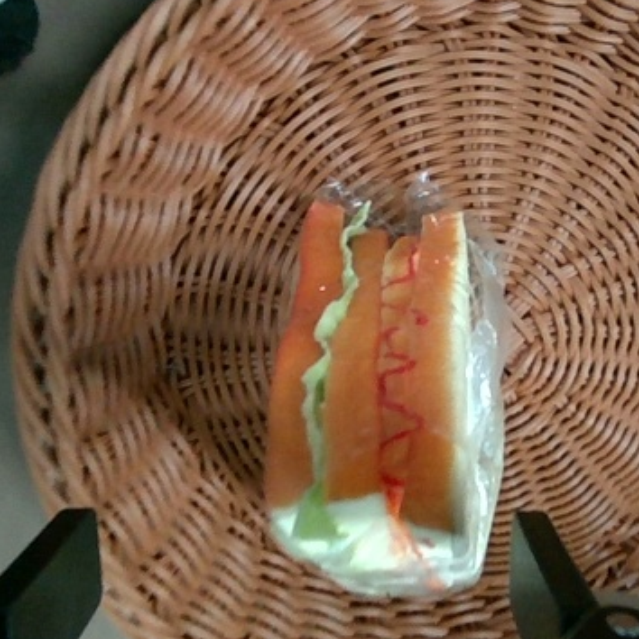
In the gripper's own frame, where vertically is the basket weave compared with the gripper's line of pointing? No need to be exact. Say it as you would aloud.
Twelve centimetres up.

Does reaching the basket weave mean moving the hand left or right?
Right.

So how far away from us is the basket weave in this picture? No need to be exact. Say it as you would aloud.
Twenty-five centimetres.

